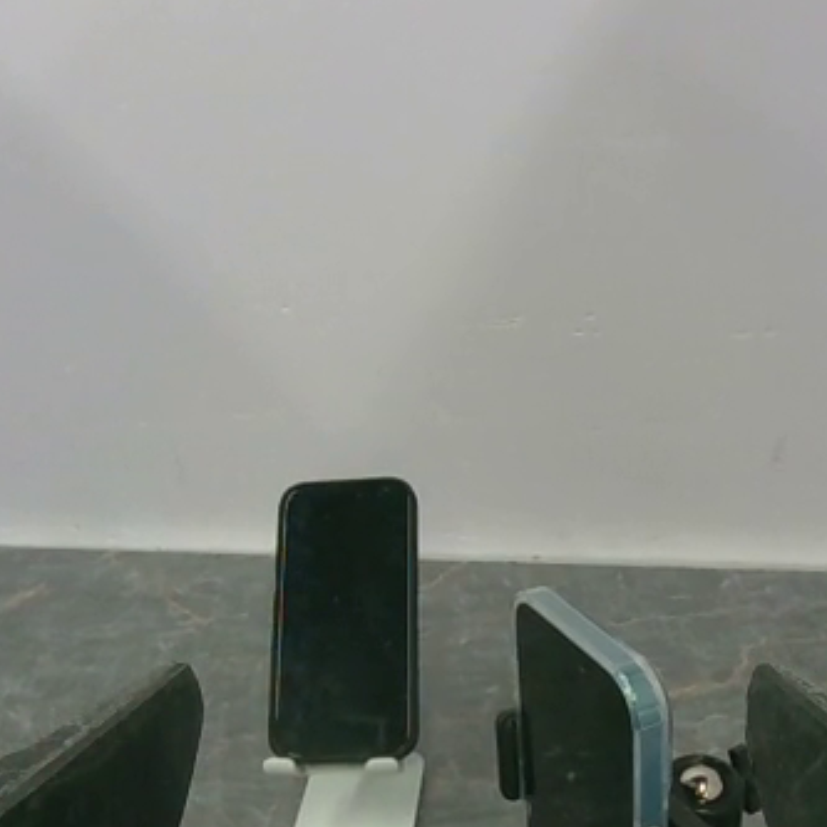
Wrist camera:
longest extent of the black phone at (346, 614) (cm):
14.7
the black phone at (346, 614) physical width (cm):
7.5
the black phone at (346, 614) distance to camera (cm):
50.1
